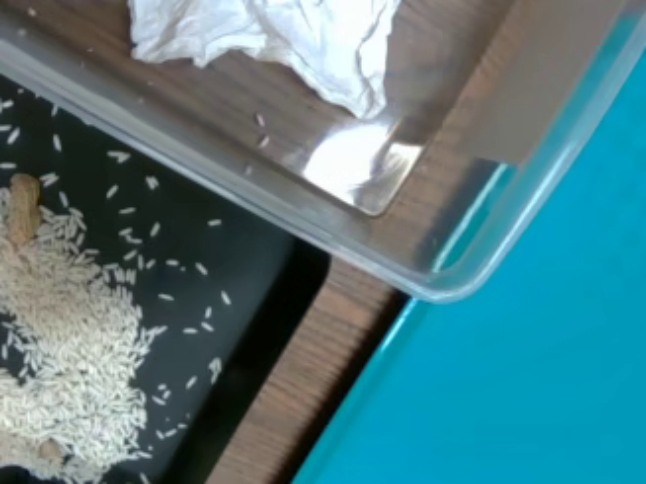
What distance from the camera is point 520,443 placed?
1.113ft

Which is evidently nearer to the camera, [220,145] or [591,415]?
[220,145]

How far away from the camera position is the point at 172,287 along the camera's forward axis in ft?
0.97

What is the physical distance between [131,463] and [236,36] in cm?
20.3

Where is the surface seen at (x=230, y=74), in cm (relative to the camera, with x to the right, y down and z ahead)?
(-4.0, -7.2, 28.4)

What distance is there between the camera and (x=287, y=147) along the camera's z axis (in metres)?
0.29

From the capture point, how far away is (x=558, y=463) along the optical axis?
34.6 centimetres

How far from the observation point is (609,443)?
349 mm

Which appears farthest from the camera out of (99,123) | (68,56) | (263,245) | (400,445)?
(400,445)

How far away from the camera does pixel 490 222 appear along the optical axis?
220mm

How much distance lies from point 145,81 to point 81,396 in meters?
0.14

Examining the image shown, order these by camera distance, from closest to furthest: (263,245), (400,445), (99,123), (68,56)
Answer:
(99,123) < (68,56) < (263,245) < (400,445)

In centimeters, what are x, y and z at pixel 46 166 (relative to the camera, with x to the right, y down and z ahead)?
(-11.7, -3.1, 27.8)

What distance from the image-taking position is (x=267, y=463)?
31.9cm

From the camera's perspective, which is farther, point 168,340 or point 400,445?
point 400,445

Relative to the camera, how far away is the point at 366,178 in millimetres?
304

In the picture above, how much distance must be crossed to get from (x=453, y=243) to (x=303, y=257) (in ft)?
0.28

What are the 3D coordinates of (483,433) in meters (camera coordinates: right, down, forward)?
(0.086, 0.102, 0.335)

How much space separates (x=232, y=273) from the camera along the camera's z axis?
0.982 feet

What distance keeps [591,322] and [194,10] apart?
0.810 ft

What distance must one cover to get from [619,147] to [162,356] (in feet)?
0.81

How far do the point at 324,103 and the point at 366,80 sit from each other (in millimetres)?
21

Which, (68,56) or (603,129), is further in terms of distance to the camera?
(603,129)
